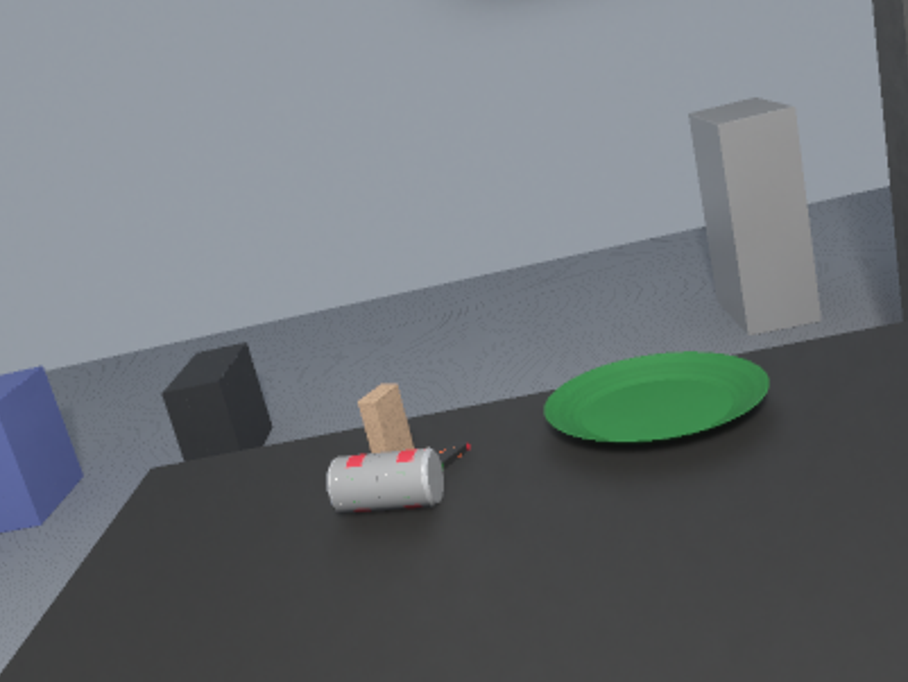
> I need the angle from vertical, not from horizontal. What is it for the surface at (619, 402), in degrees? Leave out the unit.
89
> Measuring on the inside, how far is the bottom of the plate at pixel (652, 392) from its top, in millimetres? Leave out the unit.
21
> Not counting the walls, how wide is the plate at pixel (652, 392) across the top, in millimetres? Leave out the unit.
260
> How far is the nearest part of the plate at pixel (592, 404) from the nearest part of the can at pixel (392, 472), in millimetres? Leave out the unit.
149
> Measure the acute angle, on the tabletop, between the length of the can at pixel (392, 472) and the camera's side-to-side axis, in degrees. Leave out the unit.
13
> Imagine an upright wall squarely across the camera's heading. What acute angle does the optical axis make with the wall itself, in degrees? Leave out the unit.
73
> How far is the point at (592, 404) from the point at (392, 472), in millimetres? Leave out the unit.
317
